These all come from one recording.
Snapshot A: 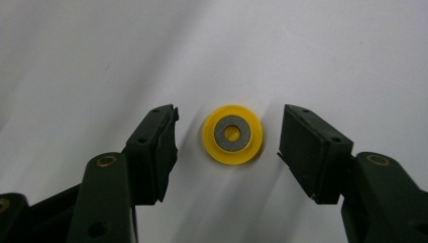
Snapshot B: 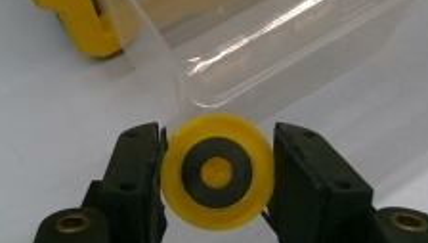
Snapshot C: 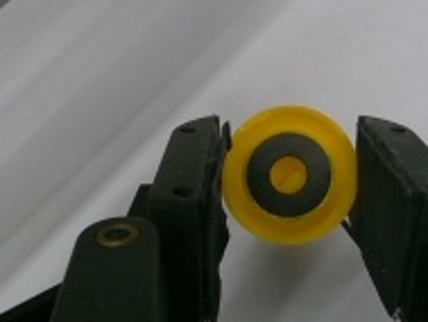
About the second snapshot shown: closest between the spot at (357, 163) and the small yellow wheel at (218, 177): The small yellow wheel at (218, 177)
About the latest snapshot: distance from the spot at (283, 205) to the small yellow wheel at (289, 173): 0.6 centimetres
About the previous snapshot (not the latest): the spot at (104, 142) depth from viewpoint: 22.1 centimetres
